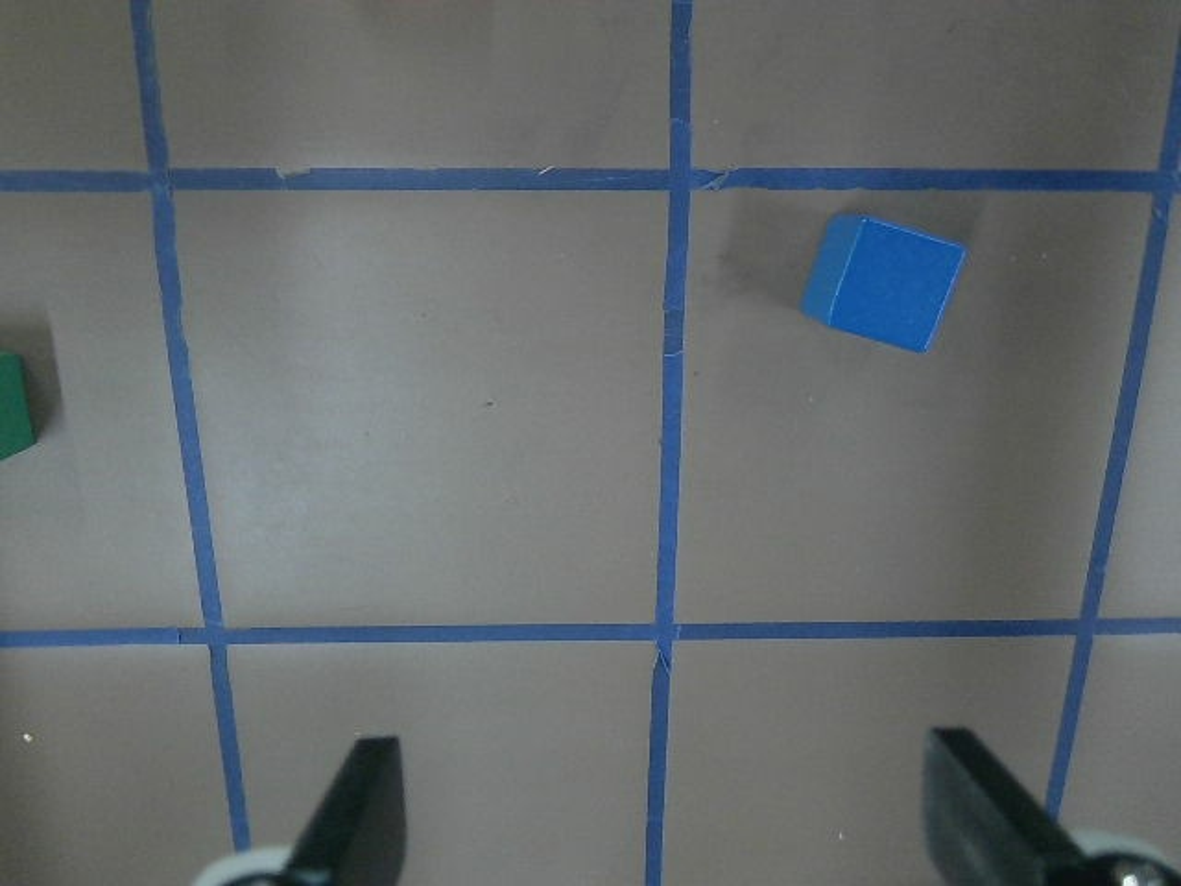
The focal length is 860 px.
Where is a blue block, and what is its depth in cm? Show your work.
Location: (882, 277)
Edge pixels: (817, 261), (947, 302)
Apparent span = √((947 - 817)² + (302 - 261)²) = 136 px
Real span ≈ 6.2 cm
Distance from the camera = focal length × real span / apparent span = 860 × 6.2 / 136 = 39.2 cm
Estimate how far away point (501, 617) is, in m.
0.468
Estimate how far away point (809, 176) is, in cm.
40.9
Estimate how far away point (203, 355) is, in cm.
42.5
